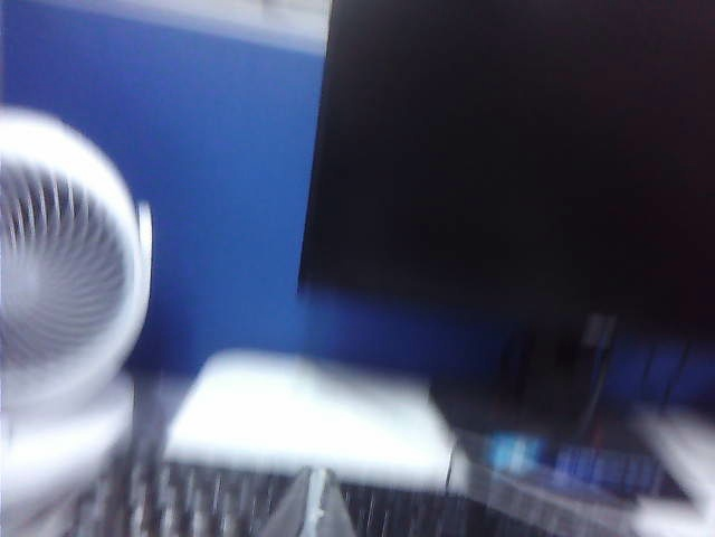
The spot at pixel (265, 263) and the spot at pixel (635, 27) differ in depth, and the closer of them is the spot at pixel (635, 27).
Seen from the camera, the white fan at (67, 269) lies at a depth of 0.43 meters.
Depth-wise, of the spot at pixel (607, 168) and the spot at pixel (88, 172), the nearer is the spot at pixel (88, 172).
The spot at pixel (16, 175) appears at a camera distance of 0.39 meters.
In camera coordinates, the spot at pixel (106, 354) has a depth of 0.45 meters.
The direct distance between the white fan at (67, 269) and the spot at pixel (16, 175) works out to 0.08 meters.
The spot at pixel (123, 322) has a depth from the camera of 0.45 meters.
